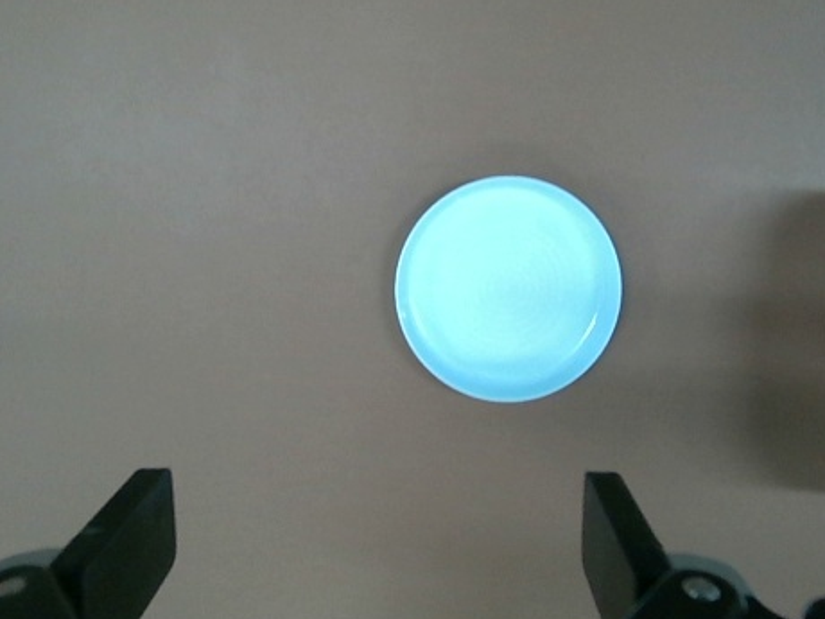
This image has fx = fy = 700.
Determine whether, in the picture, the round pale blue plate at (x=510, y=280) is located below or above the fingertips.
above
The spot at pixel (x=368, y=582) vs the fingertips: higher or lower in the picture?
lower
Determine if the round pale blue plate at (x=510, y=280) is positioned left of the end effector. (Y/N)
N
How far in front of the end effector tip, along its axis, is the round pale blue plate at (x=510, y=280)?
0.424 m
